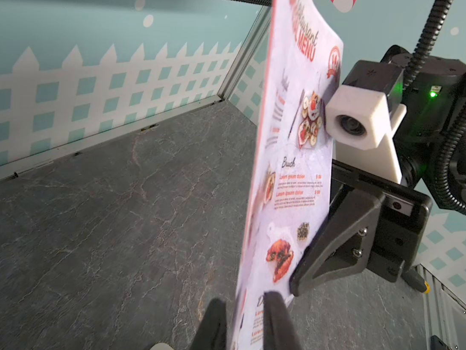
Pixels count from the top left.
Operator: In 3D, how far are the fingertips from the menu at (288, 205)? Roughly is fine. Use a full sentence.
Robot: The gap from the gripper tips to the menu at (288, 205) is around 0.08 m.
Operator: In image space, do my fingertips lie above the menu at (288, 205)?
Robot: No.
